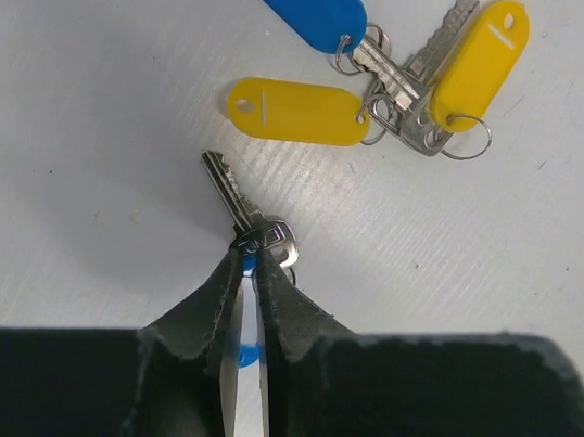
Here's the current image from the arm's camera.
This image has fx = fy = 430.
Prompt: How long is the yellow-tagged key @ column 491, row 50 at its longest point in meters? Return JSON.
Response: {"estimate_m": 0.049}

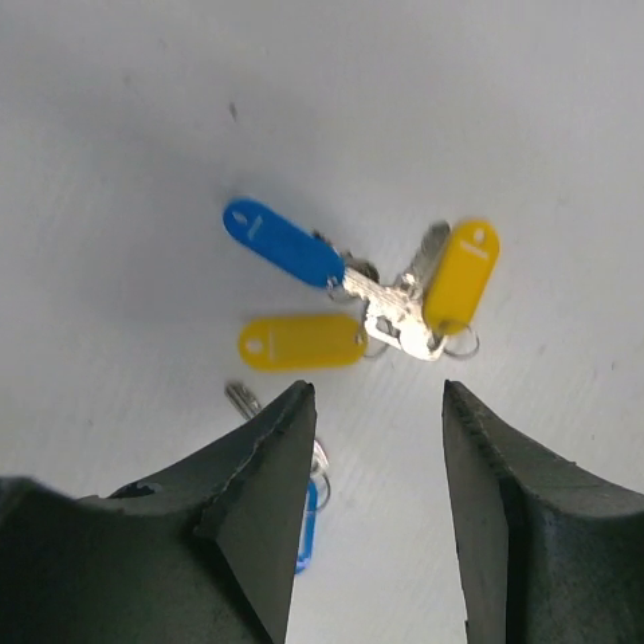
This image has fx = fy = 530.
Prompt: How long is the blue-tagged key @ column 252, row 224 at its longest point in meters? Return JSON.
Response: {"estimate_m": 0.047}

